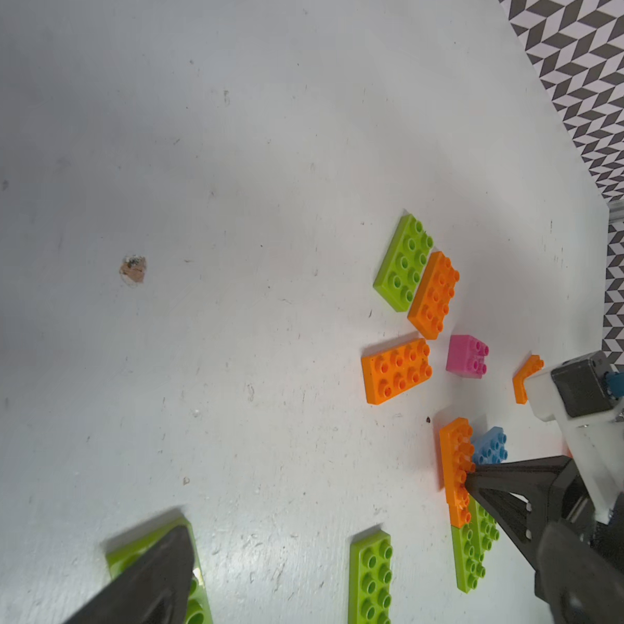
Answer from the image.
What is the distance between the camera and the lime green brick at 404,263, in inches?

The camera is separated from the lime green brick at 404,263 by 10.3 in.

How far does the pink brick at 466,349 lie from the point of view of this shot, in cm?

In this image, the depth of the pink brick at 466,349 is roughly 30.8 cm.

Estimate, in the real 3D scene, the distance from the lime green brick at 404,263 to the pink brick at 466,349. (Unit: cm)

The 3D distance between the lime green brick at 404,263 and the pink brick at 466,349 comes to 9.9 cm.

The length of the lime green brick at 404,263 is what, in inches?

Along its longest axis, the lime green brick at 404,263 measures 2.6 in.

